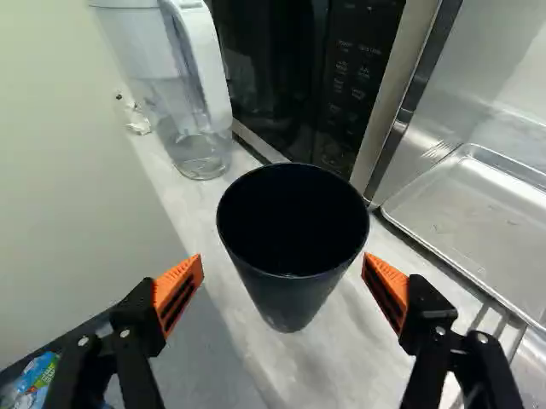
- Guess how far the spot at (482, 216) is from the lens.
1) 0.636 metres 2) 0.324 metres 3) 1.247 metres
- 2
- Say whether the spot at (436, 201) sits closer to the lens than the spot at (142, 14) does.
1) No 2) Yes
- 1
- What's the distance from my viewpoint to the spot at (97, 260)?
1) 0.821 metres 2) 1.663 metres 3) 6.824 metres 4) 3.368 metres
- 1
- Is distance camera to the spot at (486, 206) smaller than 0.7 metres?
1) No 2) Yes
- 2
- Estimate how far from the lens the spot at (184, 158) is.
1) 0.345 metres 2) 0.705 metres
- 1
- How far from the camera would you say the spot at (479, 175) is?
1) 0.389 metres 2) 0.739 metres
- 1
